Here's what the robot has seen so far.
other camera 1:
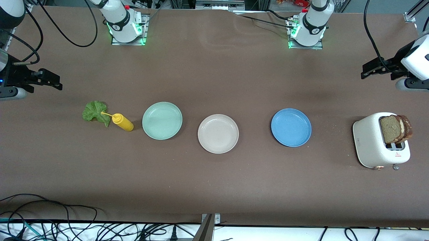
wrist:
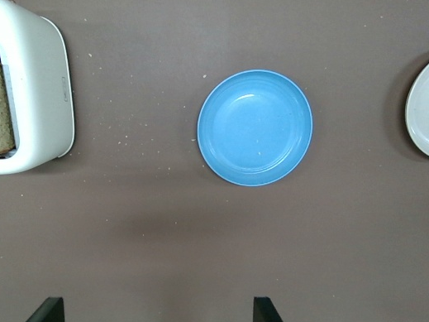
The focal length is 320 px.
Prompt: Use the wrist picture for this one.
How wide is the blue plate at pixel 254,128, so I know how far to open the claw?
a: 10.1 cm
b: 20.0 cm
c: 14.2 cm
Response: b

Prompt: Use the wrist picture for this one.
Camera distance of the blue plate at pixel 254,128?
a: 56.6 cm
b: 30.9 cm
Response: a

